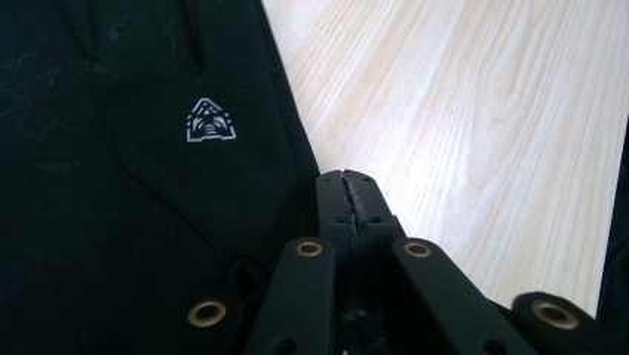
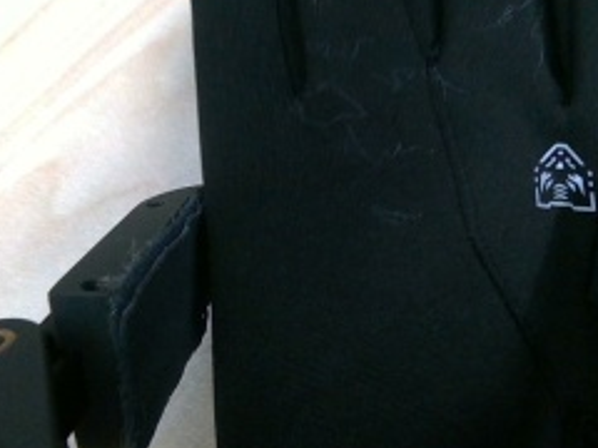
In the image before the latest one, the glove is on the left.
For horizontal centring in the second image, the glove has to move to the left.
